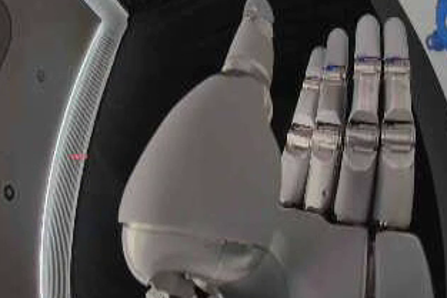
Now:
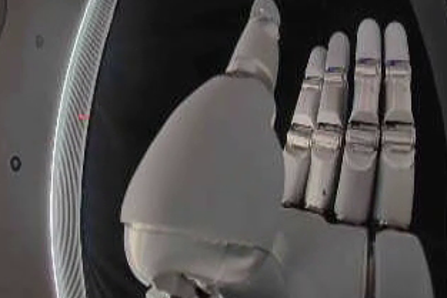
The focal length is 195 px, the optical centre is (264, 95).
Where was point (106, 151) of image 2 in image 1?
[100, 193]
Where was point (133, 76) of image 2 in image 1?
[131, 122]
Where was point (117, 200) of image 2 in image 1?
[109, 243]
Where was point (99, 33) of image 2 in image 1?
[99, 74]
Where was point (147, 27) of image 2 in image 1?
[147, 76]
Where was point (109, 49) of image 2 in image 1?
[108, 91]
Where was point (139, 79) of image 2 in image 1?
[136, 126]
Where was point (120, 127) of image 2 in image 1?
[116, 171]
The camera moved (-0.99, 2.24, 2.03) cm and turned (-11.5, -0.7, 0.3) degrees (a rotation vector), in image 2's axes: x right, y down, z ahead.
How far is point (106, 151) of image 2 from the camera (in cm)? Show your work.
In image 1: (100, 193)
Lens distortion: too large to triangulate
Depth by eye ≈ 101.0 cm
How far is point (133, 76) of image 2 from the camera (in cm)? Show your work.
In image 1: (131, 122)
Lens distortion: too large to triangulate
Depth by eye ≈ 101.5 cm
